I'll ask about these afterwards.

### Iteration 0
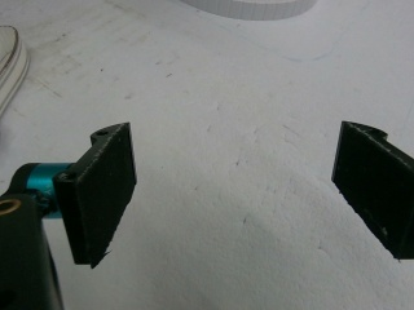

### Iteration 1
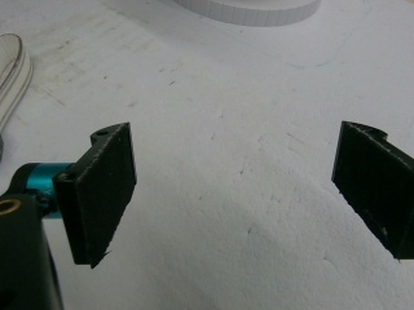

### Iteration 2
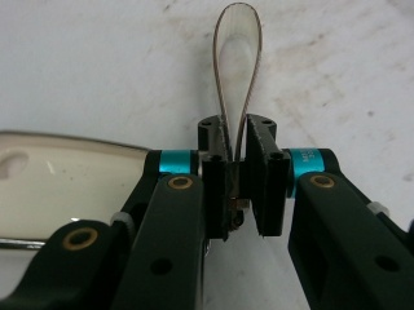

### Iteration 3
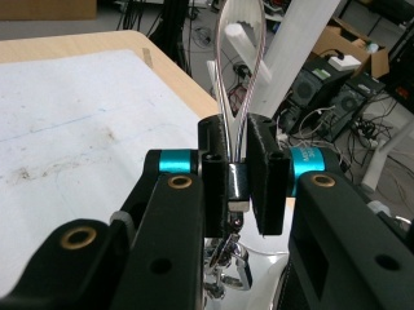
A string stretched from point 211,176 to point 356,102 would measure 161 centimeters.
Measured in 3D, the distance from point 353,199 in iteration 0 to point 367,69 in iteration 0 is 16 centimeters.
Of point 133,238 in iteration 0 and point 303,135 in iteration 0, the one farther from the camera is point 303,135 in iteration 0.
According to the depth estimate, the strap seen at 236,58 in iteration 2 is 13 centimeters from the camera.
